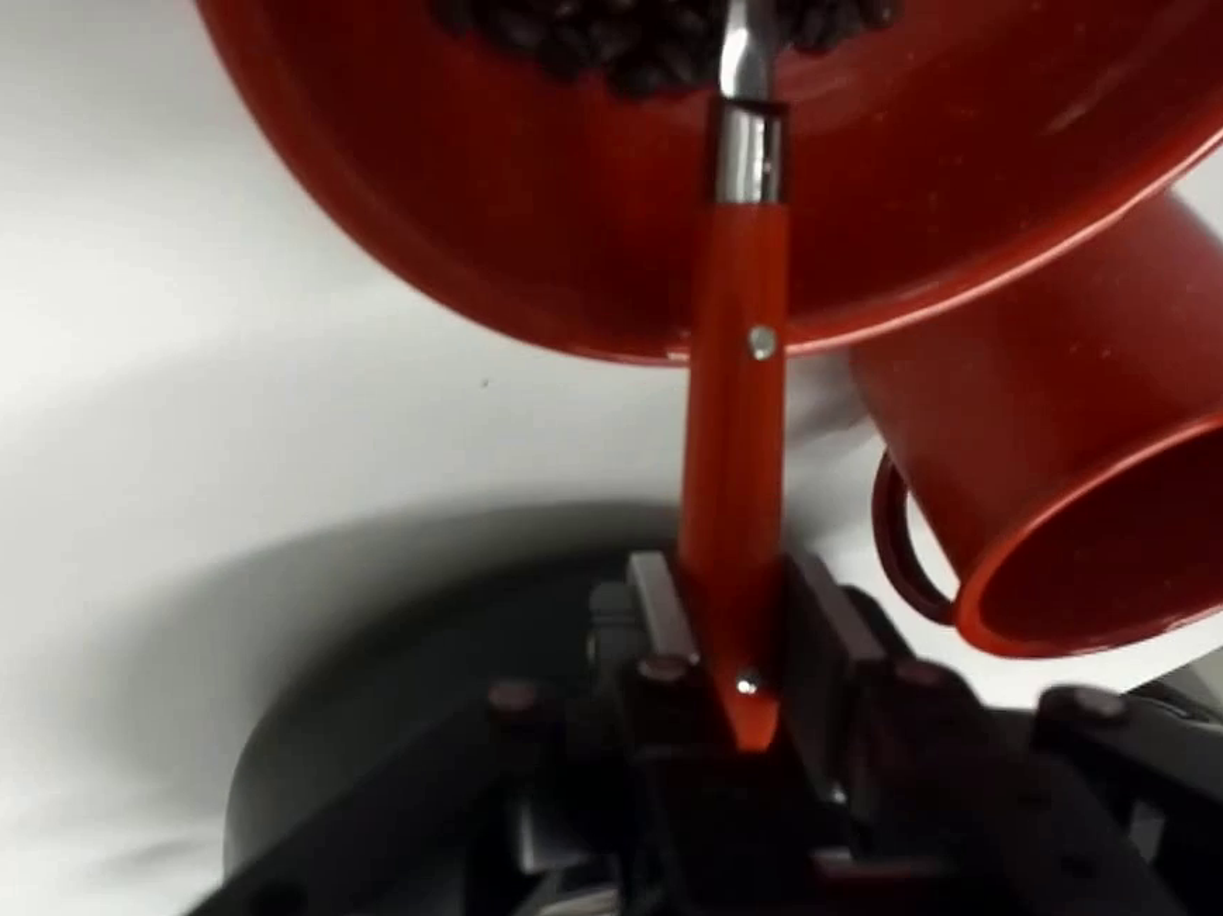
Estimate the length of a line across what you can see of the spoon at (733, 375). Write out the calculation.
Physical span ~ 1.4 cm
Opposite edges: (688, 375), (785, 377)
Apparent span = sqrt((785 - 688)**2 + (377 - 375)**2) = 97 px
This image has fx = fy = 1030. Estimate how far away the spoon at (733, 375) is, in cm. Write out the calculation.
Depth = focal length * physical span / apparent span = 1030 * 1.4 / 97 = 14.9 cm
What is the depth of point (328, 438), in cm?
25.0
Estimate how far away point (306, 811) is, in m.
0.276
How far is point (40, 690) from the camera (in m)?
0.307
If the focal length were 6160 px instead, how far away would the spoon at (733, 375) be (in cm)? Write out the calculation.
Depth = focal length * physical span / apparent span = 6160 * 1.4 / 97 = 88.9 cm
